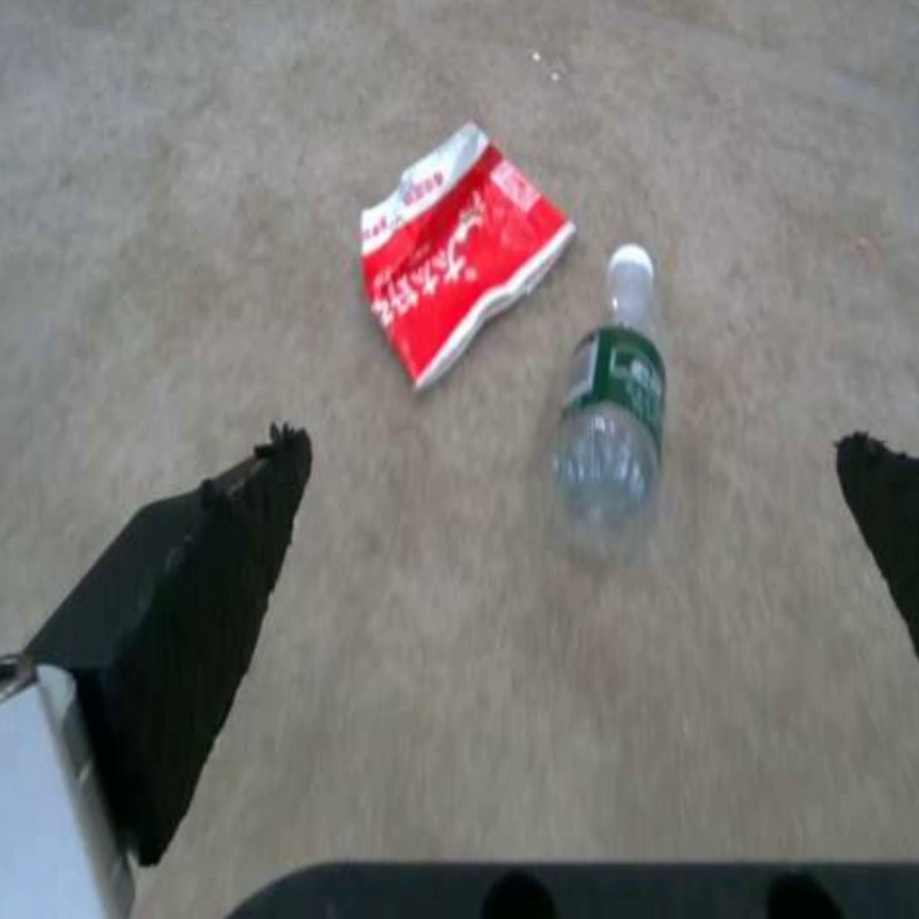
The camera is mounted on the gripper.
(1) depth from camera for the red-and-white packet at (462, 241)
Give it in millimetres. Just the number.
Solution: 445
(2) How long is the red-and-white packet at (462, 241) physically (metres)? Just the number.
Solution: 0.149
